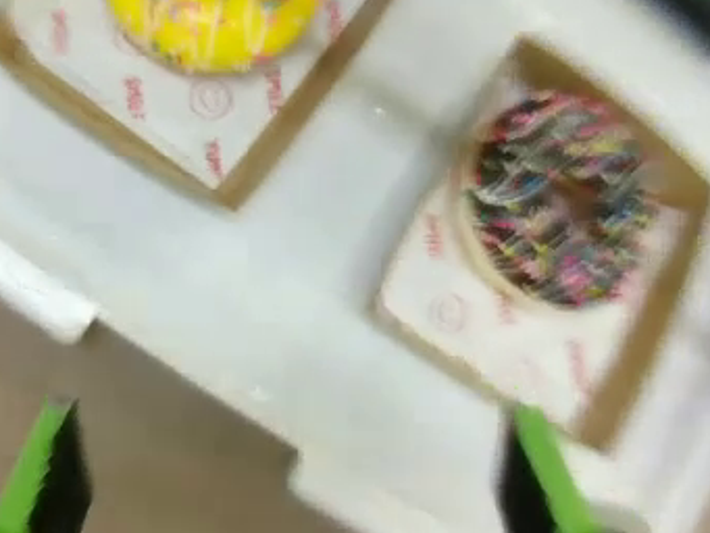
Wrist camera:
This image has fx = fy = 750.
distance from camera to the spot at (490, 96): 323 mm
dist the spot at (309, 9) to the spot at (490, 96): 88 mm
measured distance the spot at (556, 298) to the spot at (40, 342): 215 mm
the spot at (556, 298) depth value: 310 mm
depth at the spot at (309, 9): 301 mm
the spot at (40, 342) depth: 292 mm
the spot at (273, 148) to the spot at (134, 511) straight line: 163 mm
